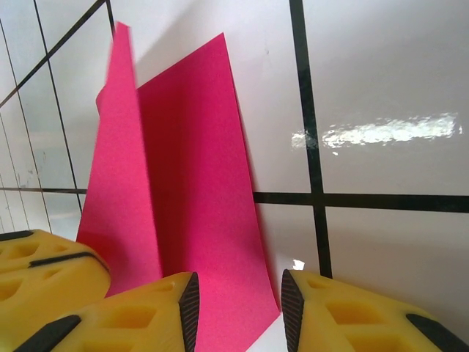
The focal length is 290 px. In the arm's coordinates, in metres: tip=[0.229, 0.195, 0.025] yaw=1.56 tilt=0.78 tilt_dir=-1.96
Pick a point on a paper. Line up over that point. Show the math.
Paper: pixel (202, 210)
Spot straight below the gripper: (267, 268)
Offset right in the picture ~ -0.031 m
Offset up in the picture ~ 0.017 m
Picture right, in the arm's axes = (cos(yaw), sin(yaw)) = (cos(1.56), sin(1.56)) = (0.011, 1.000)
Picture up, in the arm's axes = (-sin(yaw), cos(yaw)) = (-1.000, 0.011)
Move = offset right * picture right + offset up * picture up = -0.031 * (0.011, 1.000) + 0.017 * (-1.000, 0.011) = (-0.017, -0.031) m
Target = tip + move = (0.229, 0.195) + (-0.017, -0.031) = (0.212, 0.164) m
Length of the move = sqrt((-0.017)**2 + (-0.031)**2) = 0.035 m
Lined up before moving (within 0.02 m)? 0.035 >= 0.02, so no
